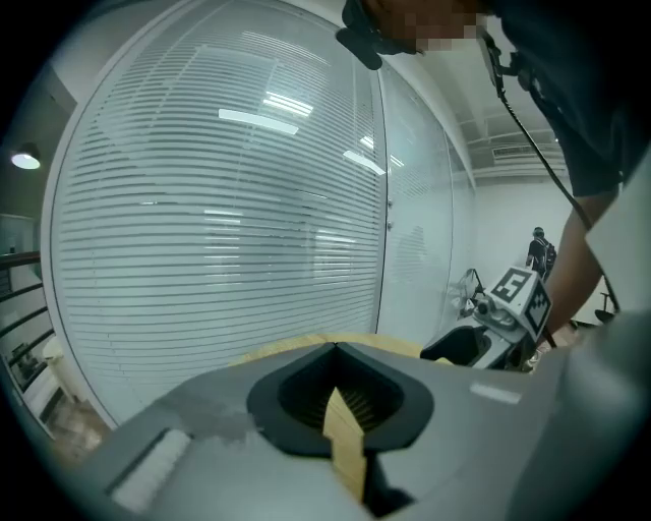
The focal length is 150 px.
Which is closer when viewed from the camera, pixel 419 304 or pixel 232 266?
pixel 232 266

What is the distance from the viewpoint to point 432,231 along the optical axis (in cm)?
85.6

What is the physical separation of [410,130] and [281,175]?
0.899 m

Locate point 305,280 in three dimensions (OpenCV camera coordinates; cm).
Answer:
(-5.8, 5.6, 41.5)

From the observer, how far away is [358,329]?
547mm

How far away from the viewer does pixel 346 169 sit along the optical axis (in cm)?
45.8

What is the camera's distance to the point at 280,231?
0.365 m

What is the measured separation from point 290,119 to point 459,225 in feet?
5.466

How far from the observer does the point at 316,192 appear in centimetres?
40.9

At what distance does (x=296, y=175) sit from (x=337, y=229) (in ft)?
0.630

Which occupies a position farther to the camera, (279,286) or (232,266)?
(279,286)

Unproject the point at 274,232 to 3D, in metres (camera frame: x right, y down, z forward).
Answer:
(-0.128, -0.066, 0.357)

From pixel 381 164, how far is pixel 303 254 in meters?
0.500

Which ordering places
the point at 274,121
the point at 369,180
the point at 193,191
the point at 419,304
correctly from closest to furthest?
the point at 193,191 → the point at 274,121 → the point at 369,180 → the point at 419,304

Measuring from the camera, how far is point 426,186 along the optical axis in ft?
2.597

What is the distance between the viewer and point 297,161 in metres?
0.368

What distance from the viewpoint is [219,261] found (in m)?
0.294

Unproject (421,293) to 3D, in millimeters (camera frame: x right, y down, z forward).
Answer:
(567, 203, 824)

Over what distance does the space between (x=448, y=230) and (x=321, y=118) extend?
1.222 m

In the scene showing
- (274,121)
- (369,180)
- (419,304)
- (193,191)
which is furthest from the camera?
(419,304)

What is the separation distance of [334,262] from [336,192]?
0.694 feet

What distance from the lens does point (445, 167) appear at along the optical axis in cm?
103.3

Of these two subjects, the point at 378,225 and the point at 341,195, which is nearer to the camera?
the point at 341,195
